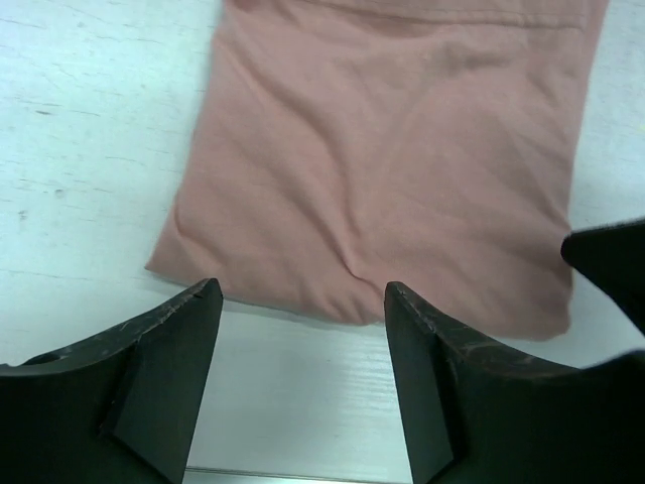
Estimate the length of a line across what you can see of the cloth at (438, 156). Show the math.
Real size ≈ 20.5 cm
Edge pixels: (196, 128), (571, 172)
Size in the image = √((571 − 196)² + (172 − 128)²) = 378 px
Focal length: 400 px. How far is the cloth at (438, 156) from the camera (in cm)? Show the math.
Depth = focal length × real size / size in the image = 400 × 20.5 / 378 = 21.7 cm
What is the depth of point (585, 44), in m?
0.235
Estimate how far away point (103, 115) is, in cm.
21.4
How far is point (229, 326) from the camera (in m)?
0.214
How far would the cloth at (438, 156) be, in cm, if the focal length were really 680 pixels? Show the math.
Depth = focal length × real size / size in the image = 680 × 20.5 / 378 = 36.9 cm
